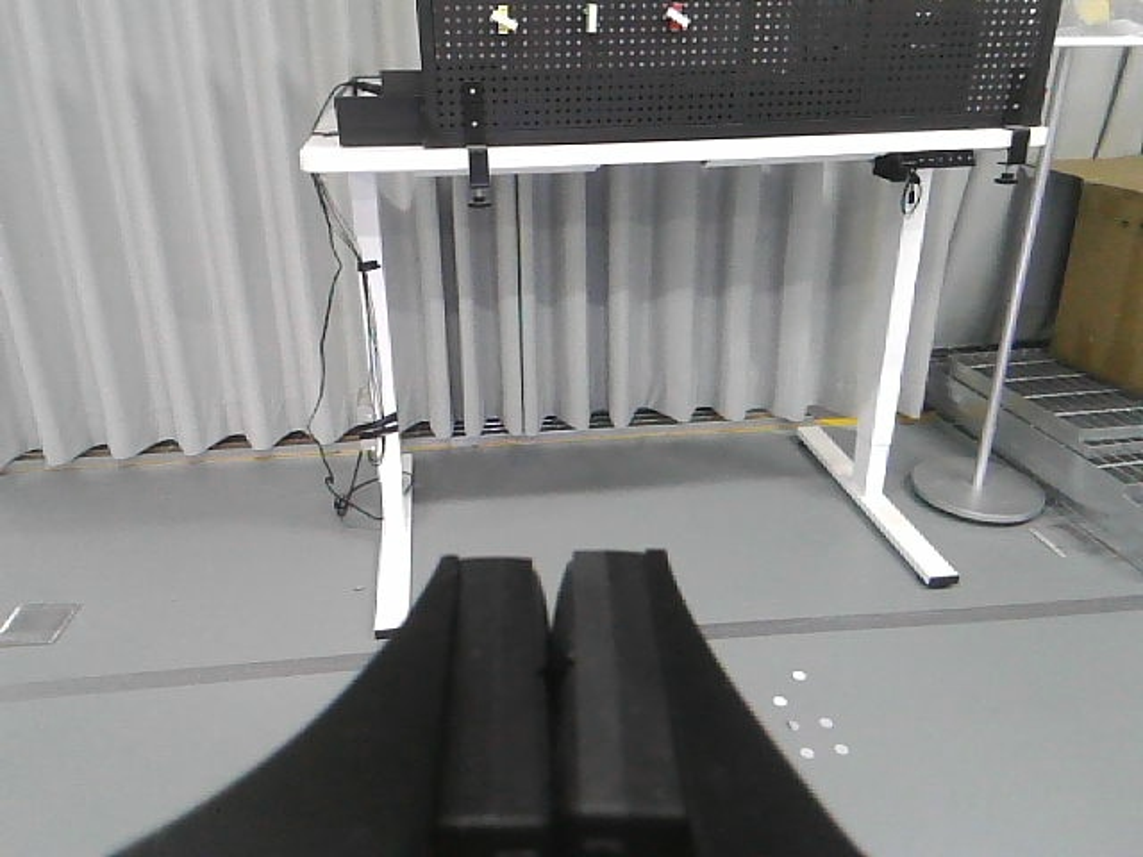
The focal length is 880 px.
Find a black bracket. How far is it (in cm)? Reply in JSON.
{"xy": [474, 90], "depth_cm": 126.9}
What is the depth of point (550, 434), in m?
2.240
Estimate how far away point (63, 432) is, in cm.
209.4
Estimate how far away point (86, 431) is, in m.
2.150
